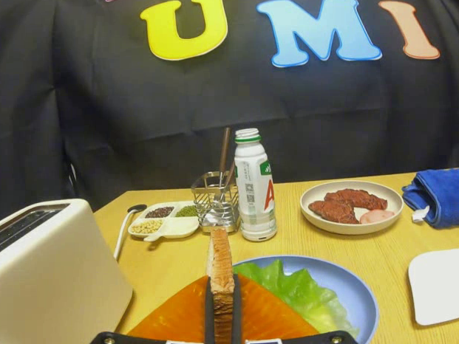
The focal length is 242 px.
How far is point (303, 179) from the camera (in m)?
0.71
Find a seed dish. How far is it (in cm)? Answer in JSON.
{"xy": [164, 220], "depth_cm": 49.3}
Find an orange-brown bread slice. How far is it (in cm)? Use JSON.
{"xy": [184, 316], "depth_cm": 9.2}
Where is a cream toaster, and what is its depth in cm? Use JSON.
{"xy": [36, 280], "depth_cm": 13.2}
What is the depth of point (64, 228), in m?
0.18
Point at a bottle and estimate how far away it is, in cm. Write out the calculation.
Location: (253, 187)
Endpoints: (237, 186), (272, 182)
Apparent size = sqrt((272 - 237)^2 + (186 - 182)^2) = 35 px
Real size ≈ 5.5 cm
Depth = focal length * real size / apparent size = 242 * 5.5 / 35 = 38.0 cm
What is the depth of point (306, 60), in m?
0.60
